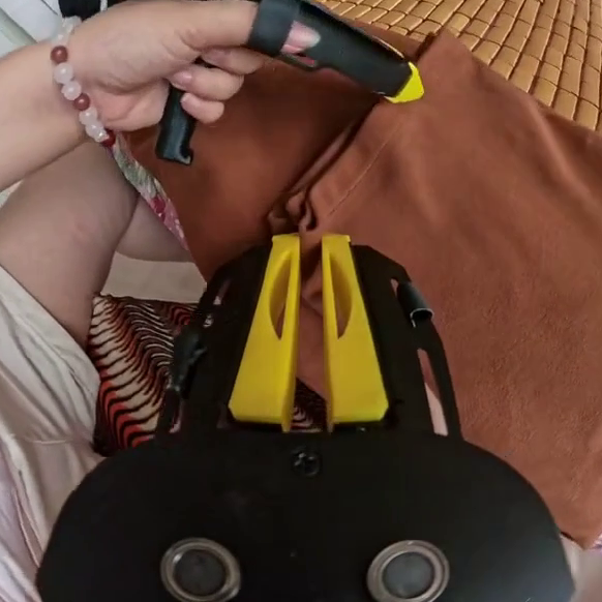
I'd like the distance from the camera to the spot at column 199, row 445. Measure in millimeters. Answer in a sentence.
Seen from the camera, the spot at column 199, row 445 lies at a depth of 54 mm.
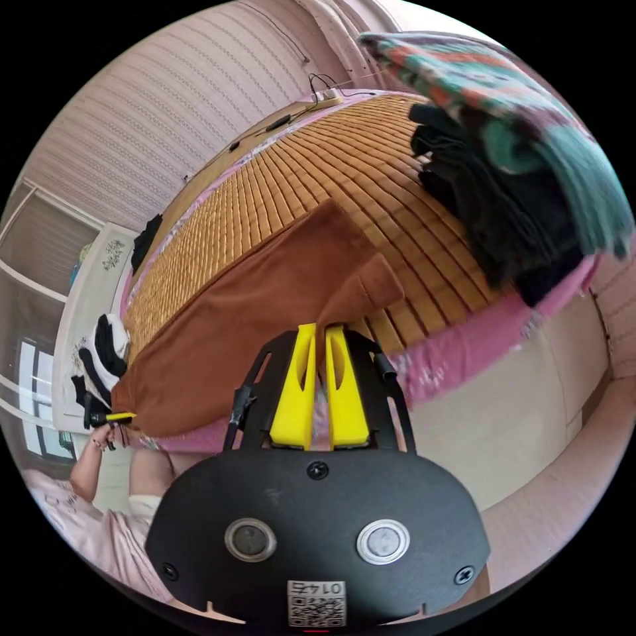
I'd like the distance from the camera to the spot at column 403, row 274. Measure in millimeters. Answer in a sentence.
Seen from the camera, the spot at column 403, row 274 lies at a depth of 198 mm.
